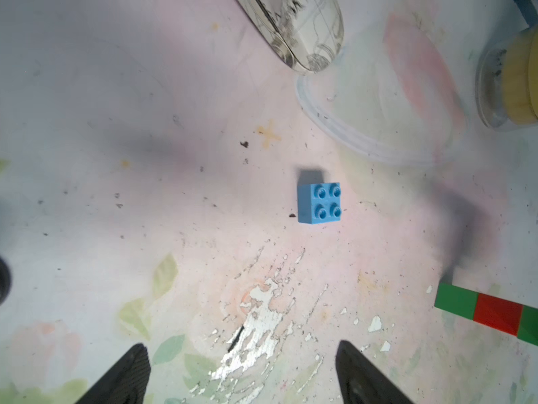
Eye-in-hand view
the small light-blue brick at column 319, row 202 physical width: 38mm
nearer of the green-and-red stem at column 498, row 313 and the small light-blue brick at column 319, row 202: the small light-blue brick
